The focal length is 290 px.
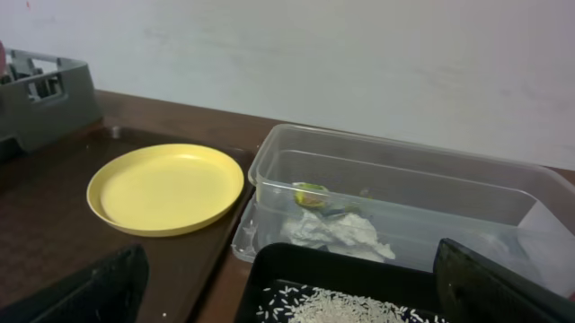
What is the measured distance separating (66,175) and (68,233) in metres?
0.122

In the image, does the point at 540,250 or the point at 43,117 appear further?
the point at 43,117

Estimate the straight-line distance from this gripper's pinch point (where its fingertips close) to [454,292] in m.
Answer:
0.049

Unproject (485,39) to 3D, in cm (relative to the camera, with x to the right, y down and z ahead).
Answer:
(33.0, -19.9, 47.4)

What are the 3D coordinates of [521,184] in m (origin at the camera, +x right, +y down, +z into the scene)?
(0.272, 0.028, 0.331)

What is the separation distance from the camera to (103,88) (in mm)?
677

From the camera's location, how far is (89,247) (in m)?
0.292

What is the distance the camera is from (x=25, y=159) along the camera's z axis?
41.1cm

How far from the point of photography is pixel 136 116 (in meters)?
0.575

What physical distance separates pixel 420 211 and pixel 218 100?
491 mm

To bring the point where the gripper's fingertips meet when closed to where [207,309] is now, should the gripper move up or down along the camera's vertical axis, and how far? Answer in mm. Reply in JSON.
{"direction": "down", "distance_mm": 94}

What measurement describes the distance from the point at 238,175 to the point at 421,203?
0.795 feet

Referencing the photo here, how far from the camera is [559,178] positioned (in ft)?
1.015

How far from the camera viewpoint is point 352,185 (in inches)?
14.71

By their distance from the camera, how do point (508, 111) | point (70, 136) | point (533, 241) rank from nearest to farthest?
point (533, 241) < point (70, 136) < point (508, 111)

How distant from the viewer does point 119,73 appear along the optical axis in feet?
2.131

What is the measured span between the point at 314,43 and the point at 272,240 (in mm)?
385

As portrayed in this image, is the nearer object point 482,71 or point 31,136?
point 31,136

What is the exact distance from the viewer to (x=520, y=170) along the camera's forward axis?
326mm

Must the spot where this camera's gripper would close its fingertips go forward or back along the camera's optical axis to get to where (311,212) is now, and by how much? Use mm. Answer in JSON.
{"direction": "forward", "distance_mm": 180}

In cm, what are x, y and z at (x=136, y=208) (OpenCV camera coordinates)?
(-17.6, 5.7, 34.3)

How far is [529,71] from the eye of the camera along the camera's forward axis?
48.2 cm

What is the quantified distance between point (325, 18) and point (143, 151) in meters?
0.376

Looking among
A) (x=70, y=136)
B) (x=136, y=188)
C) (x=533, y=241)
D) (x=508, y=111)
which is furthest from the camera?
(x=508, y=111)

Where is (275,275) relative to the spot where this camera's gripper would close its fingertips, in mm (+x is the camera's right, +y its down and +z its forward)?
(-9, 76, 183)

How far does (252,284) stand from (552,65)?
1.898 feet
